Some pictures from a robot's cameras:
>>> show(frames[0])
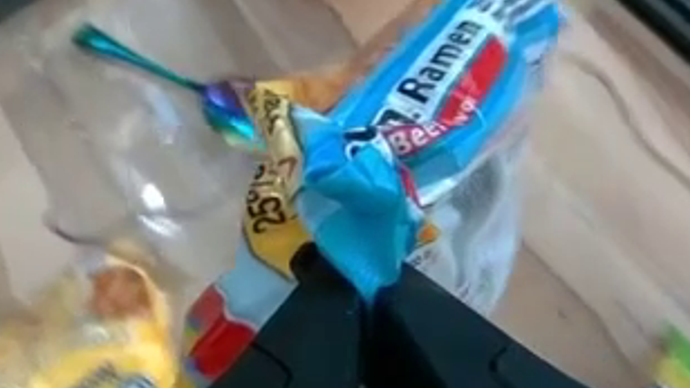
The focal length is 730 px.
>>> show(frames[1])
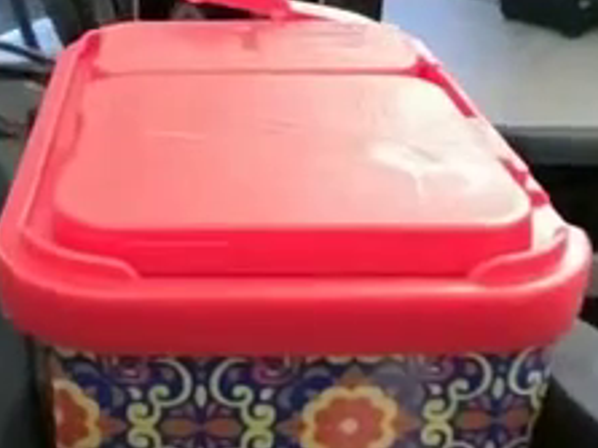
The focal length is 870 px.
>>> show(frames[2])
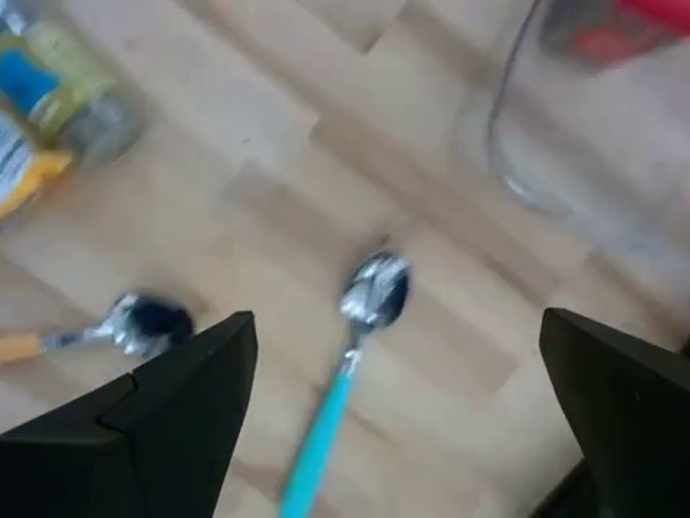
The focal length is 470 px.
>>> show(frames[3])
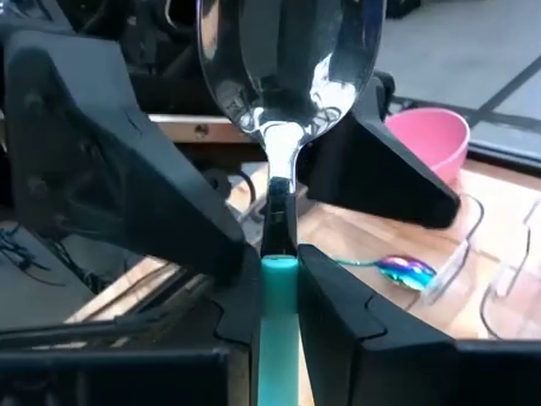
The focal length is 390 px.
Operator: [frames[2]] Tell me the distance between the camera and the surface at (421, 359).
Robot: About 300 millimeters
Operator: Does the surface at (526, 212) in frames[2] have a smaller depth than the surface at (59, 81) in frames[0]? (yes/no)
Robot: Yes
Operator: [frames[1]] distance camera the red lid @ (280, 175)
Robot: About 68 millimeters
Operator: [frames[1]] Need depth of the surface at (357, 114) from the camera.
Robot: About 78 millimeters
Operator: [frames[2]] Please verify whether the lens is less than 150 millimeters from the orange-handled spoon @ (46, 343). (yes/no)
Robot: No
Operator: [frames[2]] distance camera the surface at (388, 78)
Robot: About 267 millimeters
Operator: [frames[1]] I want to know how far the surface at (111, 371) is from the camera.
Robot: About 64 millimeters
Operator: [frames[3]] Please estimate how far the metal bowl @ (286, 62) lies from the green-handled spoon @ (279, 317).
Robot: About 72 millimeters
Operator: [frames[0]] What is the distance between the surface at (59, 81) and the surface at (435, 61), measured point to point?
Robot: About 449 millimeters
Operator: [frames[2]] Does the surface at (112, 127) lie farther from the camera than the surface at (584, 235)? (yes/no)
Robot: No
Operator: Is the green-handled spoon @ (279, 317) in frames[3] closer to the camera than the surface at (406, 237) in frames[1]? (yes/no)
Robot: No
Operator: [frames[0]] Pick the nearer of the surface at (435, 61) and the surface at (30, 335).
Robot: The surface at (435, 61)
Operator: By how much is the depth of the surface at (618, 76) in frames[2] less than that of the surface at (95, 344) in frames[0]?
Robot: 104 millimeters
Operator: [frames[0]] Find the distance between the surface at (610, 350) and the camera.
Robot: About 356 millimeters
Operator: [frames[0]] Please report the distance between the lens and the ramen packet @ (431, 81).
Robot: About 121 millimeters
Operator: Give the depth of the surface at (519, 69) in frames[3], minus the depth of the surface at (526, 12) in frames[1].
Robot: -1672 millimeters
